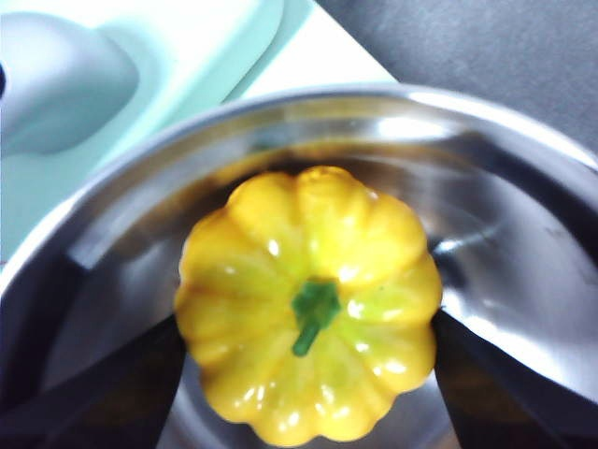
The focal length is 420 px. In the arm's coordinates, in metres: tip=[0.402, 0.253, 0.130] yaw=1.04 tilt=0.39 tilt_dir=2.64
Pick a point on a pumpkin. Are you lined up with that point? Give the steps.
Pumpkin: at (313, 303)
Where the gripper would land: (309, 324)
Offset right in the image ≈ 0.001 m
Offset up in the image ≈ 0.011 m
Image right, in the arm's axes = (cos(yaw), sin(yaw)) = (cos(1.04), sin(1.04)) = (0.506, 0.862)
Image up, in the arm's axes = (-sin(yaw), cos(yaw)) = (-0.862, 0.506)
Move = offset right × image right + offset up × image up = 0.001 × (0.506, 0.862) + 0.011 × (-0.862, 0.506) = (-0.009, 0.006) m
Goal = tip + move = (0.402, 0.253) + (-0.009, 0.006) = (0.393, 0.259) m
Distance to move = √((-0.009)² + 0.006²) = 0.011 m
Lined up (within 0.02 m)? 0.011 < 0.02, so yes
